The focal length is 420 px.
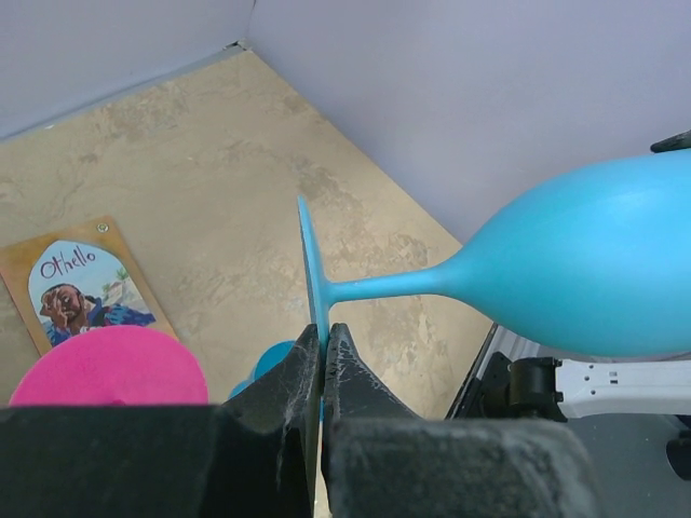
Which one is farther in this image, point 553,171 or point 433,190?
point 433,190

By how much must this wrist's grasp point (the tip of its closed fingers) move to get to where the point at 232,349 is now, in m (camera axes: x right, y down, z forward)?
(-0.146, 0.088, 0.397)

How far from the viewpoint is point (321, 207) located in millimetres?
718

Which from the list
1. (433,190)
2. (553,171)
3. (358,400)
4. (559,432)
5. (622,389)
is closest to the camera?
(559,432)

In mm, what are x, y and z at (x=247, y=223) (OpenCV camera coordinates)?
(-157, -59, 641)

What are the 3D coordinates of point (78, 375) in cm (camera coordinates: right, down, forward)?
(-11.7, 4.8, 17.9)

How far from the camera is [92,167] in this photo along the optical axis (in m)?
0.576

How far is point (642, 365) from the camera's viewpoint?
501mm

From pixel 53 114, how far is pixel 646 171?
70.6 centimetres

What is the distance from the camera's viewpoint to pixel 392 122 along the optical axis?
786 mm

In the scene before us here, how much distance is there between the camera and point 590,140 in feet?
2.055

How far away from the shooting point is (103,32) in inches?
22.54

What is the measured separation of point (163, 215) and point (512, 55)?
558 millimetres

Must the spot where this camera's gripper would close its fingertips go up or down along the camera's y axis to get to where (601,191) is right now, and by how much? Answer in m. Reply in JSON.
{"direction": "up", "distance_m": 0.050}

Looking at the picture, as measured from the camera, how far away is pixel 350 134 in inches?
32.77

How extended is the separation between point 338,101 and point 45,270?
22.50 inches

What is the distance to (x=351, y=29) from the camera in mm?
723

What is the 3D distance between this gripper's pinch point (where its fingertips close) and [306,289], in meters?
0.487

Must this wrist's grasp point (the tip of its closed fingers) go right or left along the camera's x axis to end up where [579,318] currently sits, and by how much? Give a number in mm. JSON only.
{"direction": "right", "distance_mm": 87}

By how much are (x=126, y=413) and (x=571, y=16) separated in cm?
69.3

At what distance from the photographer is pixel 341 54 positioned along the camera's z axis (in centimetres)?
76.0

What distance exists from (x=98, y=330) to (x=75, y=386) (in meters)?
0.025

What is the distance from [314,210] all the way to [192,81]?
315 millimetres

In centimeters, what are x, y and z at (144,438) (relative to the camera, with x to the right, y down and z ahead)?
(-1.6, 1.4, 3.2)

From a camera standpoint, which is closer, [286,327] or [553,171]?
[286,327]

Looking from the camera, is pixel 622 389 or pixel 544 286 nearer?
pixel 544 286

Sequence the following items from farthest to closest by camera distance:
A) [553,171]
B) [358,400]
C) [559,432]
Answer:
[553,171] → [358,400] → [559,432]
